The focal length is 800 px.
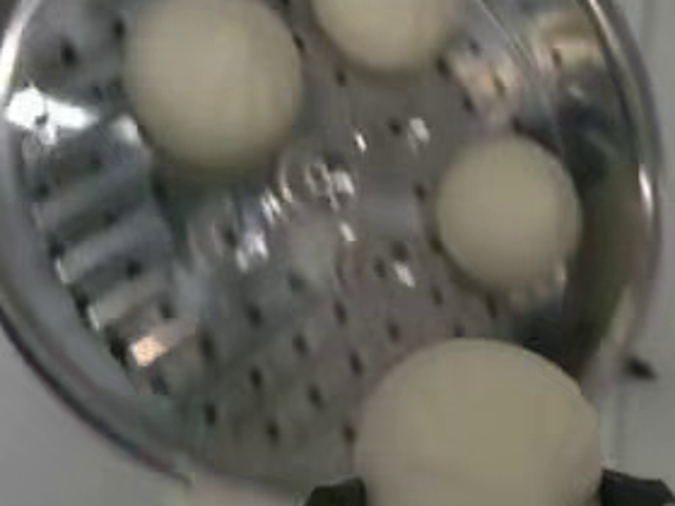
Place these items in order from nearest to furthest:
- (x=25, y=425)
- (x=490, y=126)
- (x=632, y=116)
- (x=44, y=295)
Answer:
(x=44, y=295), (x=632, y=116), (x=490, y=126), (x=25, y=425)

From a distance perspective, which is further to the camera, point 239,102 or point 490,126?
point 490,126

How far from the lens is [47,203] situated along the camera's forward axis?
347mm

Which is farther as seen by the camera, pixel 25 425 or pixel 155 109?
pixel 25 425

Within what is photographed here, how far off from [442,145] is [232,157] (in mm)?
114

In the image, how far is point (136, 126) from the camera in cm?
36.6

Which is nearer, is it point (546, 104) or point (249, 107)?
point (249, 107)

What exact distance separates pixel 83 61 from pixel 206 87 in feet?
0.216

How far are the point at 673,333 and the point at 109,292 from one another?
39.9 cm

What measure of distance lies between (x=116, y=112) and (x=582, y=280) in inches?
8.91

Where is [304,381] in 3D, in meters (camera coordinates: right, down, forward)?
(-0.014, 0.059, 0.362)

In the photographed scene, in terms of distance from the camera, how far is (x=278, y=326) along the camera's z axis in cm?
36.4

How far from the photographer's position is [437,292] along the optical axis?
393mm

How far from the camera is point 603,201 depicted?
1.248ft

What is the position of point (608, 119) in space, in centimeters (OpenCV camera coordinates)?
(13.5, -6.7, 38.6)

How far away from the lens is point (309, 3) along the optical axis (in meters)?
0.402

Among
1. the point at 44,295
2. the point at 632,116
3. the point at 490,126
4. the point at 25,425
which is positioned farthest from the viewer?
the point at 25,425

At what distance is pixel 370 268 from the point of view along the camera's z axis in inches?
15.11

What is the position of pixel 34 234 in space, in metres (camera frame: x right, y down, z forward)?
(-0.120, -0.006, 0.341)

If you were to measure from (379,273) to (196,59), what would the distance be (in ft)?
0.418

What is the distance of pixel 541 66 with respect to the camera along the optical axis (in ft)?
1.340

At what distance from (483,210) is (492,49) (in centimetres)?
9.1

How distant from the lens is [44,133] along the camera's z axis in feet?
1.157
